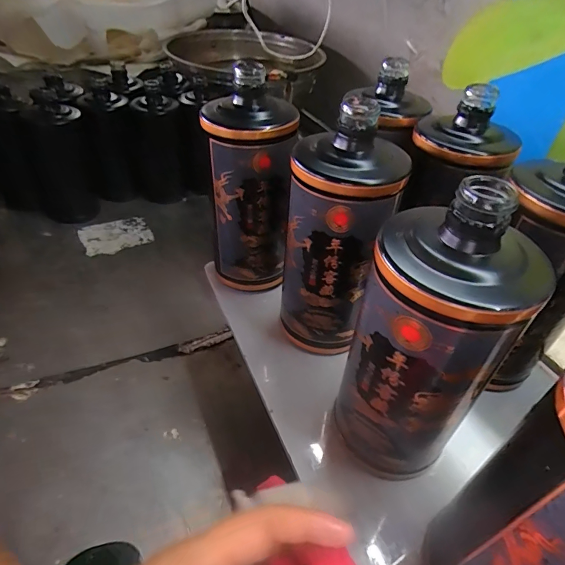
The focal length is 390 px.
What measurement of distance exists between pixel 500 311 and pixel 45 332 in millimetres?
501

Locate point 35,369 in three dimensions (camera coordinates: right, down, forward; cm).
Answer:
(-28.2, 10.0, 44.4)

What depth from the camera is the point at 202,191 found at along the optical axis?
2.445ft

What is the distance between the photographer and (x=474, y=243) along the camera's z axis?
0.174 meters

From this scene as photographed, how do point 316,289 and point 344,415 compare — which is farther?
point 316,289

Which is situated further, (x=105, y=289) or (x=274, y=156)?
(x=105, y=289)

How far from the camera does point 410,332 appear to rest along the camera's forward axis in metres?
0.182

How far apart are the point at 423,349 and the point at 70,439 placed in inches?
14.20

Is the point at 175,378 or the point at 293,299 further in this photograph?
the point at 175,378

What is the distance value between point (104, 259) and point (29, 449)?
0.303 m

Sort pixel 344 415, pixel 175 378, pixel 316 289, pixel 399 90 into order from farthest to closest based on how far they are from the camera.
pixel 175 378 > pixel 399 90 > pixel 316 289 > pixel 344 415

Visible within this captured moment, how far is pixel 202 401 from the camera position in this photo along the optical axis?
429 millimetres

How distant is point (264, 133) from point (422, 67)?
0.513 m

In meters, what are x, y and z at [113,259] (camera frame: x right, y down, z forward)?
(-0.263, -0.035, 0.604)

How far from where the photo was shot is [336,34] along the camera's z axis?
32.26 inches

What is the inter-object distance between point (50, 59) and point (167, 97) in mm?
383

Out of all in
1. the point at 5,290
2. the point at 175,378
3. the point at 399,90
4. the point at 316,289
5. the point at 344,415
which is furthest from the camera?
the point at 5,290

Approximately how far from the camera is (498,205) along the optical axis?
163 millimetres

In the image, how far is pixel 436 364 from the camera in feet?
0.611

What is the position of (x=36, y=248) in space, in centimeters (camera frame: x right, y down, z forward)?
(-37.7, -5.2, 59.7)

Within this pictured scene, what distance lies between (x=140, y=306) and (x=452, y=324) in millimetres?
451

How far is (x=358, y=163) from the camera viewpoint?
0.247 meters

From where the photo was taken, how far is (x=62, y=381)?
0.439 m
